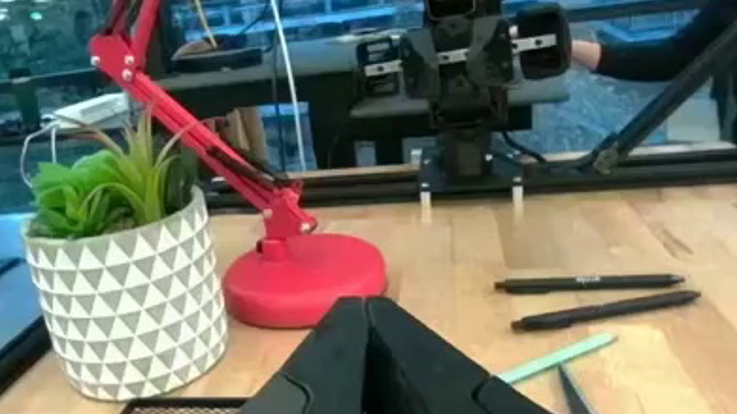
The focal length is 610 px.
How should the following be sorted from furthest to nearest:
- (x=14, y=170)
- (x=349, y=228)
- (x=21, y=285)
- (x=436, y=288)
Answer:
(x=14, y=170), (x=21, y=285), (x=349, y=228), (x=436, y=288)

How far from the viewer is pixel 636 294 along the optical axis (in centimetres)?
51.5

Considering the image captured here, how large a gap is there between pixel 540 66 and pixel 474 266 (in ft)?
0.64

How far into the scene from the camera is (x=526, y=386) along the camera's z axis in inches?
16.19

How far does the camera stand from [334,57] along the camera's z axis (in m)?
1.18

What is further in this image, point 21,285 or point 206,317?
point 21,285

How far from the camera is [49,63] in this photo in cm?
318.0

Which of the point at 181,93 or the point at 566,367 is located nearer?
the point at 566,367

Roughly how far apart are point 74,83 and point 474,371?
3610 millimetres

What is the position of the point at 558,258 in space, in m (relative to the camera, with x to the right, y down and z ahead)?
(0.177, 0.049, 0.593)

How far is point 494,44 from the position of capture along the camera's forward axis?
567 mm

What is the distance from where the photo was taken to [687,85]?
703mm

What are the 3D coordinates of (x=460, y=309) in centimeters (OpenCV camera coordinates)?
(7.6, 8.6, 51.8)

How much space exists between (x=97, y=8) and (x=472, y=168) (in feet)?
9.73

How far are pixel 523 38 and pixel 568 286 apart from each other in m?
0.23

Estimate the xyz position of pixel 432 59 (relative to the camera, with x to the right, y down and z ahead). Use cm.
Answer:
(5.8, -13.8, 58.3)

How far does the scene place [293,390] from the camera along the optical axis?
6.9 centimetres

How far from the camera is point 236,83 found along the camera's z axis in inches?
43.58

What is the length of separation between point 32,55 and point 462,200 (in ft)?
10.48

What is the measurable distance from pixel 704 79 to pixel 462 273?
14.21 inches

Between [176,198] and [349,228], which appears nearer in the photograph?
[176,198]

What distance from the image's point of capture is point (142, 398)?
424 millimetres

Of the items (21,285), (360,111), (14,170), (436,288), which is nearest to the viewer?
(436,288)
